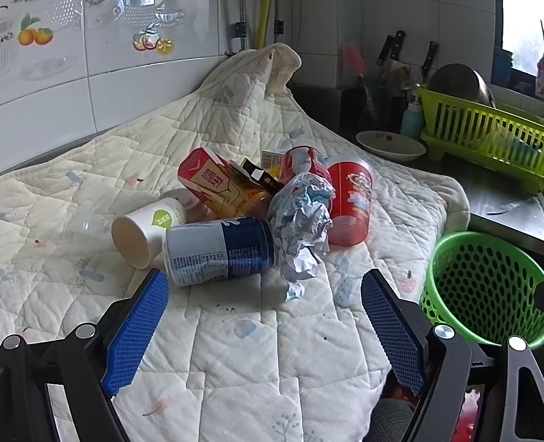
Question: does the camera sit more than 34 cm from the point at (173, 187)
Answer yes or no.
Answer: yes

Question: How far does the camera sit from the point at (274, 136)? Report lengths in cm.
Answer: 63.1 cm

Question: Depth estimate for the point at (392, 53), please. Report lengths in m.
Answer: 0.812 m

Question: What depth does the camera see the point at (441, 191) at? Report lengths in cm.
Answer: 48.2 cm

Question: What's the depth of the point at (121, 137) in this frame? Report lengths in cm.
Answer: 45.2 cm

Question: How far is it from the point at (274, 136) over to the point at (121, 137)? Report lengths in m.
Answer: 0.334 m

